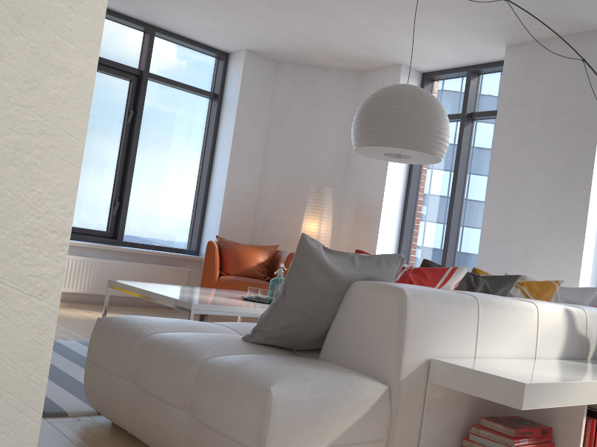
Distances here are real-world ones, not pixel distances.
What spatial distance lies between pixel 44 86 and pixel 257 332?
83.7 inches

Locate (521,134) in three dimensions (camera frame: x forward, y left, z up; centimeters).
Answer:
(587, -201, 80)

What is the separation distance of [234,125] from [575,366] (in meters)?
5.46

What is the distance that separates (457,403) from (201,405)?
902 millimetres

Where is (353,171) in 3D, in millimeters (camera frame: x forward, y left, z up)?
(7505, -627, 601)

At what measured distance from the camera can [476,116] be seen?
6.77 m

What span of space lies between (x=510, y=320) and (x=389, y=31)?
4.31 metres

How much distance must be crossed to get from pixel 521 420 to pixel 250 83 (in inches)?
230

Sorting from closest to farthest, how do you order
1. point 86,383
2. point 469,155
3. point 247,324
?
point 86,383, point 247,324, point 469,155

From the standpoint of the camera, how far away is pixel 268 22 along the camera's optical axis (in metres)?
6.48

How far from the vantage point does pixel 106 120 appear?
6.97m

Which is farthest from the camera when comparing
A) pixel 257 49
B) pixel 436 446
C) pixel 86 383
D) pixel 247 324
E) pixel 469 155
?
pixel 257 49

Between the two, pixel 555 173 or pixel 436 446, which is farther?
pixel 555 173

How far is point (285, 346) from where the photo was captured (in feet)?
7.99

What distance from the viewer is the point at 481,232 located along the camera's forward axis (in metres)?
6.05

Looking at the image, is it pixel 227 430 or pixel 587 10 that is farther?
pixel 587 10

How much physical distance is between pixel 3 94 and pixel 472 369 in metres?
1.96

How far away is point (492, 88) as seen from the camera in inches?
266

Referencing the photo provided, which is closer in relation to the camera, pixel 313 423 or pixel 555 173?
pixel 313 423

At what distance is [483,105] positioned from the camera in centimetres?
681

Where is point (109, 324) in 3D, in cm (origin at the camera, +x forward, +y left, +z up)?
(265, 76, -41)

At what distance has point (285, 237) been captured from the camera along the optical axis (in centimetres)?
761

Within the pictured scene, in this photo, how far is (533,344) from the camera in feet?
8.55
